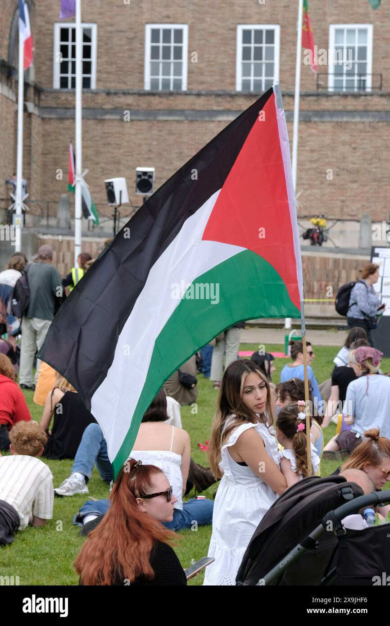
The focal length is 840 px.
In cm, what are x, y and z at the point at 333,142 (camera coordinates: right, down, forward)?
(511, -627, 3100)

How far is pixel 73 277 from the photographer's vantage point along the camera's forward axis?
13211 millimetres

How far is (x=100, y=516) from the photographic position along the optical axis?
21.8ft

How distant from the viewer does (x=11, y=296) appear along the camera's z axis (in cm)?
1252

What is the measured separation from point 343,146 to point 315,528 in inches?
1145

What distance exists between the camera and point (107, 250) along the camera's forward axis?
423 centimetres

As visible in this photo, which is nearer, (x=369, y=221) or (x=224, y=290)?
(x=224, y=290)

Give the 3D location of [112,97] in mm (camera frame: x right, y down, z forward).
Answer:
(-3077, -8084, 31531)

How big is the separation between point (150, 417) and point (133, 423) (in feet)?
7.43

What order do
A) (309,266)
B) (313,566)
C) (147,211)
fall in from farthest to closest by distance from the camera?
1. (309,266)
2. (147,211)
3. (313,566)

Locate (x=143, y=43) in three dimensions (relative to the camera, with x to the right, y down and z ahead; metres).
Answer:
(-1.96, -10.27, 32.03)

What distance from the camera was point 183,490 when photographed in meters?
6.53

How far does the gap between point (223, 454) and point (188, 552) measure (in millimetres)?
1806

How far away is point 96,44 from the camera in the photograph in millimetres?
32125

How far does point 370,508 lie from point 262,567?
180 centimetres

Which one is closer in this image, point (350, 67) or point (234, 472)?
point (234, 472)

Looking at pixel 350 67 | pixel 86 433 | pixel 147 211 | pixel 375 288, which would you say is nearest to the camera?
pixel 147 211

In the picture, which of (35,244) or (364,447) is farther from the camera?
(35,244)

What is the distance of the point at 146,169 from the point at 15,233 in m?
4.20

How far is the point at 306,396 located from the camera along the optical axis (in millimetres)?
4152

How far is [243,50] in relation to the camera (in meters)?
31.9

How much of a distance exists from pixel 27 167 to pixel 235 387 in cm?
2760
